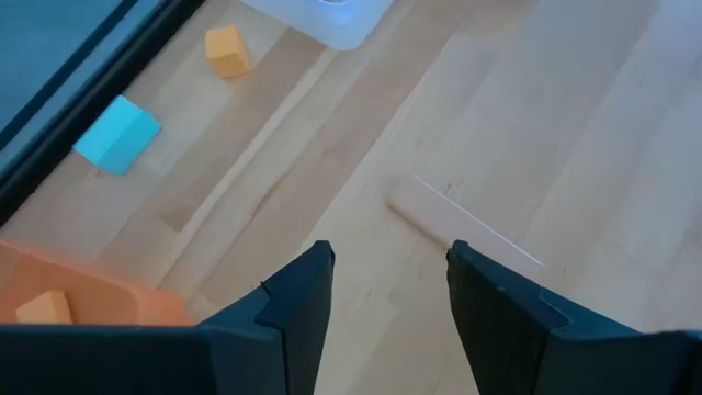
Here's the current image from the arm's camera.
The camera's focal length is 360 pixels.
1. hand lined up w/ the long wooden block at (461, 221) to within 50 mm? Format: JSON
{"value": false}
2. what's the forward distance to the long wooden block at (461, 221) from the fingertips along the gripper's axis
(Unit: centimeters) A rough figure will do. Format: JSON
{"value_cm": 16}
